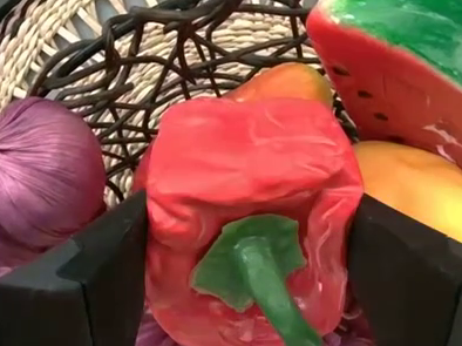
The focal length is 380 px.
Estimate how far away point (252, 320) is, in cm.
9.7
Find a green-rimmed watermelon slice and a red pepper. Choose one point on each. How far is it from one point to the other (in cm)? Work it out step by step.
Green-rimmed watermelon slice: at (428, 53), depth ≈ 10.2 cm
Red pepper: at (253, 184), depth ≈ 8.6 cm
Offset across the image ≈ 6.0 cm
Depth offset = 10.2 - 8.6 = 1.6 cm
Distance = √(offset across the image² + depth offset²) = √(6.0² + 1.6²) = 6.2 cm
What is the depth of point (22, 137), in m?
0.10
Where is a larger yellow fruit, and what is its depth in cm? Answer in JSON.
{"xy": [413, 181], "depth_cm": 12.3}
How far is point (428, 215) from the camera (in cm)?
11.9
